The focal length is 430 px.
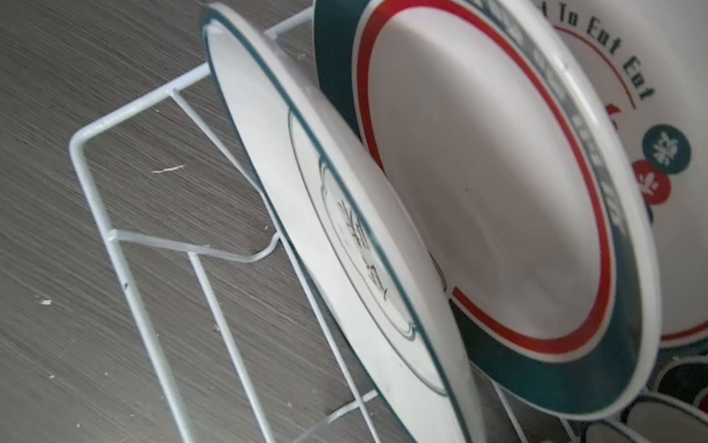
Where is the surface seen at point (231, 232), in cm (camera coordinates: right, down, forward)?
(-8.3, 0.8, 31.8)

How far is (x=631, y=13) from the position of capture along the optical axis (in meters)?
0.142

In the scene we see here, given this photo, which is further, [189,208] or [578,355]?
[189,208]

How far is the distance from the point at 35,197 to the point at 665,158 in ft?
1.307

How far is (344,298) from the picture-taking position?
0.220 m

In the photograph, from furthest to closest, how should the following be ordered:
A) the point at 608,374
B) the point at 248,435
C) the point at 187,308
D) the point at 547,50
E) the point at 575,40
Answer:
the point at 187,308
the point at 248,435
the point at 575,40
the point at 608,374
the point at 547,50

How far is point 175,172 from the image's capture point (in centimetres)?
33.6

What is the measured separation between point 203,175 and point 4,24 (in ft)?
0.686

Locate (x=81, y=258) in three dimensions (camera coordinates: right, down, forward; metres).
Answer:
(-0.188, 0.025, 0.332)

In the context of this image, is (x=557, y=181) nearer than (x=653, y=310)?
No

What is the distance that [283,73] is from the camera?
0.350 ft

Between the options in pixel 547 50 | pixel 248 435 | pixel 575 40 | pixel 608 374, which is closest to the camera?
pixel 547 50

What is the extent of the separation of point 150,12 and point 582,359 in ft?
1.261

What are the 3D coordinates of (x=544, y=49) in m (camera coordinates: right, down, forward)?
(0.044, -0.037, 0.096)

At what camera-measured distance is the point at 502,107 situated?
0.455 feet

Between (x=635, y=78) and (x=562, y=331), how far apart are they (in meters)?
0.091

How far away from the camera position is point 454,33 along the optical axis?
140 mm

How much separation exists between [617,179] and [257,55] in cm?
9.1

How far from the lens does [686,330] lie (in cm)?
15.5

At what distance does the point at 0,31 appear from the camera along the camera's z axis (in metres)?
0.389

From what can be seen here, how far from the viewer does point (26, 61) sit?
0.378m

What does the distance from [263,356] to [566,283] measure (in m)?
0.212

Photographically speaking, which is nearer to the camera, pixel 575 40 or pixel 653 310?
pixel 653 310
